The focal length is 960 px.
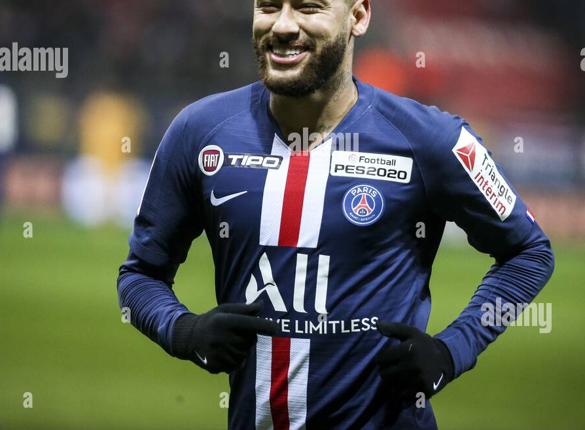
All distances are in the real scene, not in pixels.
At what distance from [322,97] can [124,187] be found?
10.4 meters

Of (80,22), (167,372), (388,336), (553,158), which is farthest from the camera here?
(80,22)

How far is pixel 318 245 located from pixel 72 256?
9.13m

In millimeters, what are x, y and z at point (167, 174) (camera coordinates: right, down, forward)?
(-391, -127, 3007)

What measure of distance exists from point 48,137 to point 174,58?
382cm

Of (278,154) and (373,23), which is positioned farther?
(373,23)

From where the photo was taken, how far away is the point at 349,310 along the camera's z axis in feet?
9.43

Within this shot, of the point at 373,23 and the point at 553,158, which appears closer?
the point at 553,158

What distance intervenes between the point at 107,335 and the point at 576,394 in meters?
4.13

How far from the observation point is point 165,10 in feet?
56.5

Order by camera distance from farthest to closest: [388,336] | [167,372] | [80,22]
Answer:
[80,22]
[167,372]
[388,336]

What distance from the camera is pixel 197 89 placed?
14957mm

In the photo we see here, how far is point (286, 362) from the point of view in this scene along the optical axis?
2.90 meters

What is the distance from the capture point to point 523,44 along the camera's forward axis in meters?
18.2

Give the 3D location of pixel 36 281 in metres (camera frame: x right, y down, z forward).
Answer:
(-2.78, 0.72, 10.58)

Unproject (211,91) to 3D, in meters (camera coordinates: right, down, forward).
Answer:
(-1.29, -1.96, 15.21)

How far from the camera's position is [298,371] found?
2897 mm

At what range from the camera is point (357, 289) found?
2891 millimetres

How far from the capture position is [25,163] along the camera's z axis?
13412 mm

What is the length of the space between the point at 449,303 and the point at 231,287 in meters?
7.16

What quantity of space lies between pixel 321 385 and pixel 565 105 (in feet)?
51.2

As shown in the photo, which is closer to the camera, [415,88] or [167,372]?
[167,372]

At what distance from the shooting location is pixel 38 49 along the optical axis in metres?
16.8
